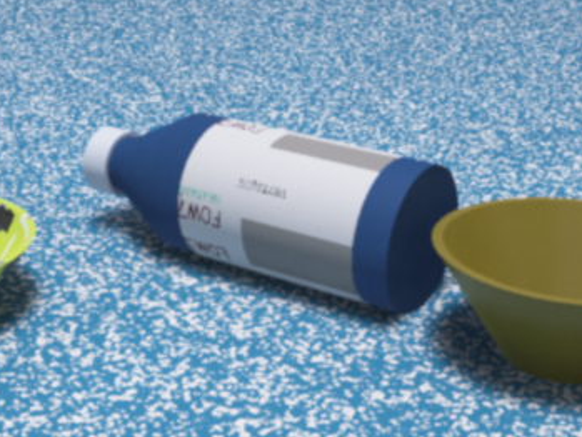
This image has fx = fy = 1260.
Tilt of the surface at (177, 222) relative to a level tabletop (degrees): 75
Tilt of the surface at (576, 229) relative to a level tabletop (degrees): 57
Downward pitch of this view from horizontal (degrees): 21
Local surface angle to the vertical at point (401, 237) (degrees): 0
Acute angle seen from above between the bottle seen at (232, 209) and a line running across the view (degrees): 33
